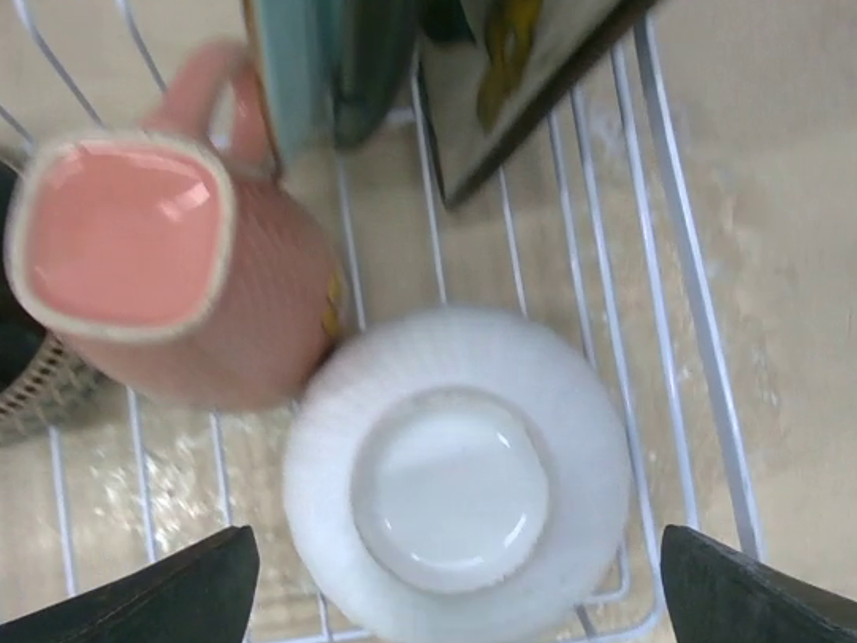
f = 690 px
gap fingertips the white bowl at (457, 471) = 4.6 cm
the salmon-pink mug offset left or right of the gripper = Left: 6.3 cm
